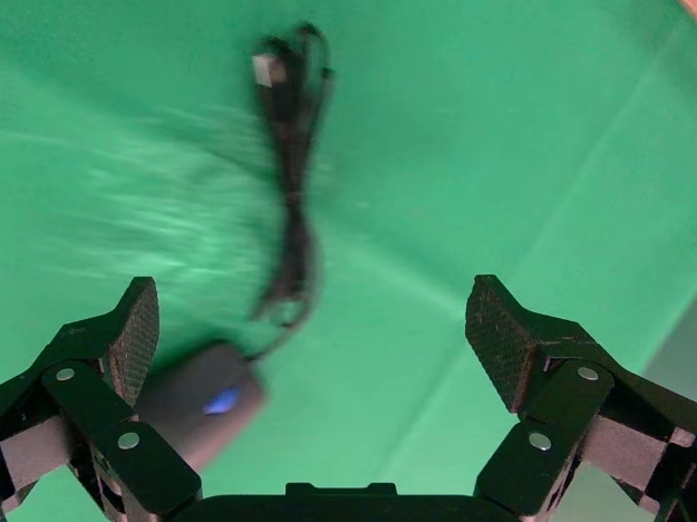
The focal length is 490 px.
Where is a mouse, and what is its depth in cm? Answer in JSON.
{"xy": [200, 400], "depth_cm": 24.9}
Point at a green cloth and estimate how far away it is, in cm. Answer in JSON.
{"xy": [39, 153], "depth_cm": 21.4}
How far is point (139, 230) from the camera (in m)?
0.234
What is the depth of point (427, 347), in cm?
29.5
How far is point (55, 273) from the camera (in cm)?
22.9
